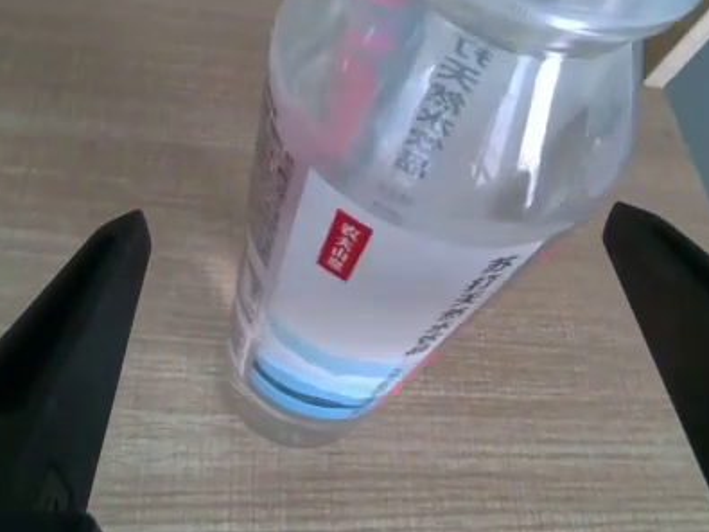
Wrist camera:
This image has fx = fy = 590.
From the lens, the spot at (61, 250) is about 21.1 cm away.
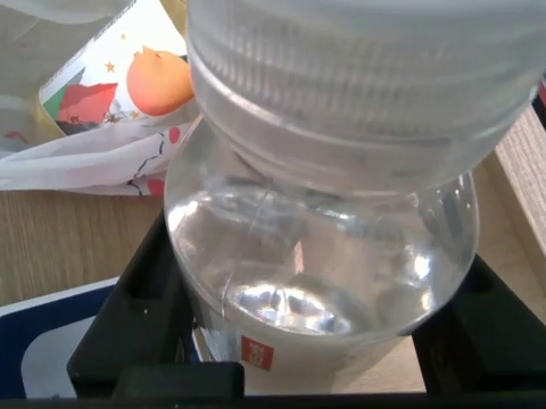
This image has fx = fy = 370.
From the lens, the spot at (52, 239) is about 21.8 cm away.
